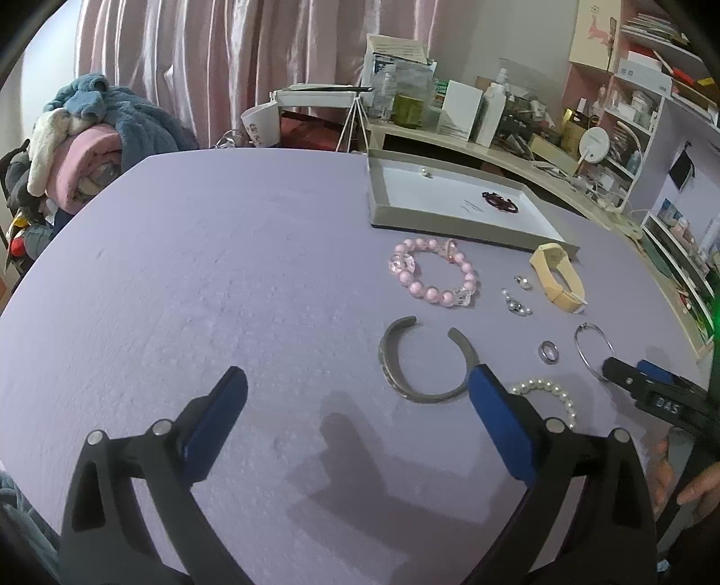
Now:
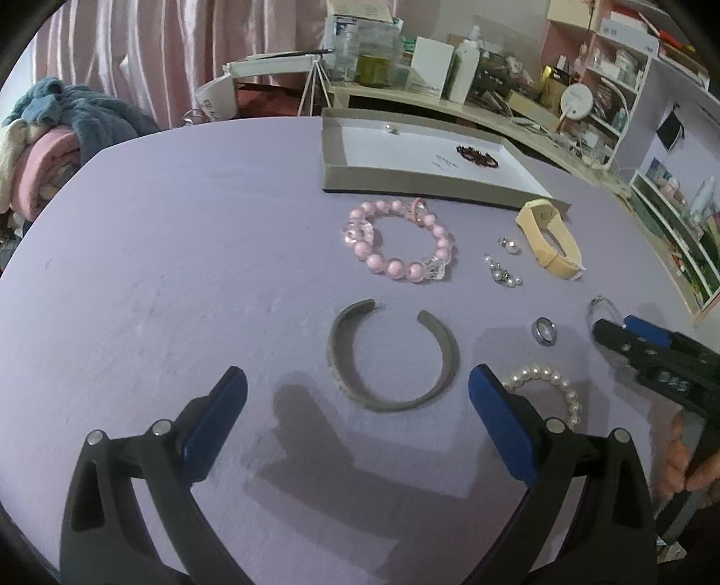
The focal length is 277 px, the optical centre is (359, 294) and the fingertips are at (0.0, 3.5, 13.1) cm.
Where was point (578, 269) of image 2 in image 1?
[581, 303]
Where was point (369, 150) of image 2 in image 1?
[407, 191]
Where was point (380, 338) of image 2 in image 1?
[419, 347]
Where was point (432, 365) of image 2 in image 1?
[458, 371]
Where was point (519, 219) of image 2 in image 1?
[533, 260]
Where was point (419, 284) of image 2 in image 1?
[450, 308]
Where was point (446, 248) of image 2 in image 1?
[472, 281]
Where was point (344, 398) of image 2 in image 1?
[391, 390]
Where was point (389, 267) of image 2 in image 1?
[428, 293]
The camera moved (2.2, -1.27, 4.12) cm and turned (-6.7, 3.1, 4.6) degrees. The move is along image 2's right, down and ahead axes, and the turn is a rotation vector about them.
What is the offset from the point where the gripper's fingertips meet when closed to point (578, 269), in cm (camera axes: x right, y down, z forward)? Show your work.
Same point in image 1: (581, 303)
Lens distortion: too large to triangulate
Depth by eye ≈ 19.2 cm
Right of the camera ≈ 19.9 cm
Down from the camera ≈ -2.3 cm
Offset = (right, down, depth) - fingertips = (19.9, -2.3, 19.2) - (0.0, 3.5, 13.1) = (19.9, -5.8, 6.1) cm
Between the fingers? no
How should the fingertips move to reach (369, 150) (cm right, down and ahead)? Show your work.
Same point in image 1: (407, 191)
Lens distortion: too large to triangulate
Depth by eye ≈ 29.3 cm
Right of the camera ≈ 1.2 cm
Down from the camera ≈ -16.8 cm
Offset = (right, down, depth) - fingertips = (1.2, -16.8, 29.3) - (0.0, 3.5, 13.1) = (1.2, -20.3, 16.2) cm
Between the fingers? no
